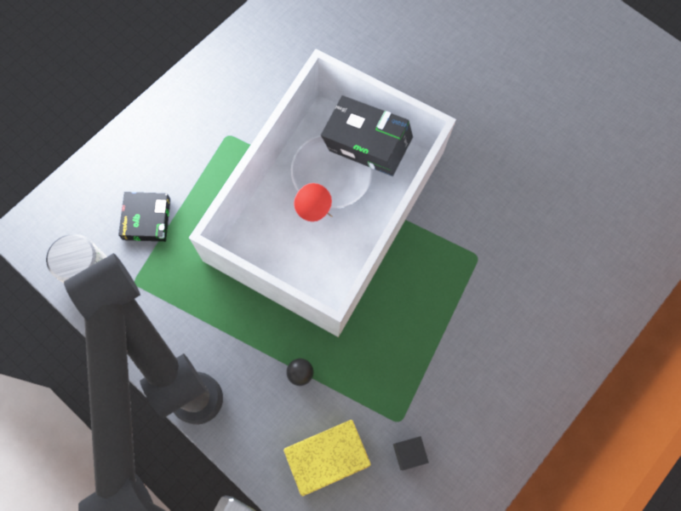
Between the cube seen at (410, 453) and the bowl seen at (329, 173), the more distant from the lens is the bowl.
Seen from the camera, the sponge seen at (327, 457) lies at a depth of 100 cm.
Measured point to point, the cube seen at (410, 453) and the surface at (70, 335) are 121 cm apart.
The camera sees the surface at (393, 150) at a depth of 106 cm.
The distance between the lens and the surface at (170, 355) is 85 cm.
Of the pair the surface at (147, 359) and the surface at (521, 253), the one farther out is the surface at (521, 253).
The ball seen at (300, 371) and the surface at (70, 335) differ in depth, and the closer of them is the ball seen at (300, 371).
